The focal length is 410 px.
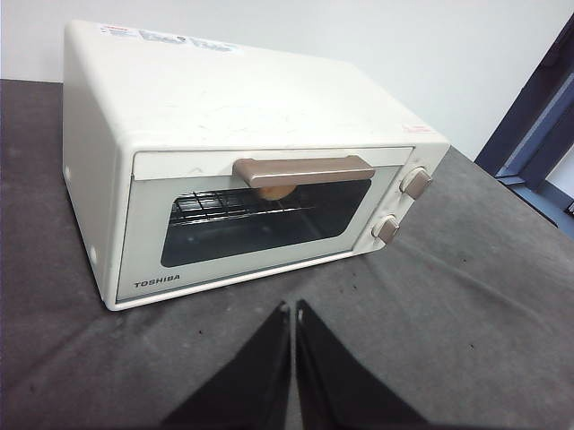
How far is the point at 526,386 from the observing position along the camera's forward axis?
1.656 feet

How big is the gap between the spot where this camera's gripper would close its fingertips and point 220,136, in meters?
0.206

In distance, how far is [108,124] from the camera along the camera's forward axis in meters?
0.279

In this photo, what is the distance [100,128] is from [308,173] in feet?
0.521

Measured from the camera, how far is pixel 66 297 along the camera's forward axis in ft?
1.265

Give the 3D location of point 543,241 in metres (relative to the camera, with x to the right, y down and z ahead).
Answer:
(0.505, 0.053, 0.830)

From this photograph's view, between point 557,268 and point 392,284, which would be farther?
point 557,268

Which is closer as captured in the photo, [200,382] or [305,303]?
[200,382]

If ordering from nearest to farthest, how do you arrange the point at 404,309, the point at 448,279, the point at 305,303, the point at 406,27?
the point at 305,303 < the point at 404,309 < the point at 448,279 < the point at 406,27

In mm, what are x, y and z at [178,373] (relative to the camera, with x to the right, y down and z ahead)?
(-103, 142, 368)

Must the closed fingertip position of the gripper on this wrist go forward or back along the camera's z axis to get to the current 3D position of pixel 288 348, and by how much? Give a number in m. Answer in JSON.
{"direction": "back", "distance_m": 0.021}

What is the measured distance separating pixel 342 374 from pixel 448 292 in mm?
562

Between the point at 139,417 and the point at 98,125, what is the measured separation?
0.759ft

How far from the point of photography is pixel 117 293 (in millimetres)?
354

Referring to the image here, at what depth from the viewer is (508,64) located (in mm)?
1304

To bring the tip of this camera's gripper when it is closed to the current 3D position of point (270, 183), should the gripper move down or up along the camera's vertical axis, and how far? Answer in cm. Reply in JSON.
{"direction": "up", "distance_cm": 5.4}

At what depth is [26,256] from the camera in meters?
0.404

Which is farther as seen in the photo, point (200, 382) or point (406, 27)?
point (406, 27)

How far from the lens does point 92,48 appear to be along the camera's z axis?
1.109 ft

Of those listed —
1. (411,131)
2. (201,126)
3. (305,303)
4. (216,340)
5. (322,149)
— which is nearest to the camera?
(201,126)

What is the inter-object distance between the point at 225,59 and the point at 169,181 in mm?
186

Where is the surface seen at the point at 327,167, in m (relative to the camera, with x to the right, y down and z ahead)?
(0.029, -0.040, 0.344)

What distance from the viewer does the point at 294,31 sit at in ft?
2.646

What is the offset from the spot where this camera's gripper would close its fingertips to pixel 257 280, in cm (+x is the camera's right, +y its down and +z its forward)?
(-4.4, 4.8, 35.9)

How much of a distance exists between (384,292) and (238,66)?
1.103 ft

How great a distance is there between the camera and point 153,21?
0.660 m
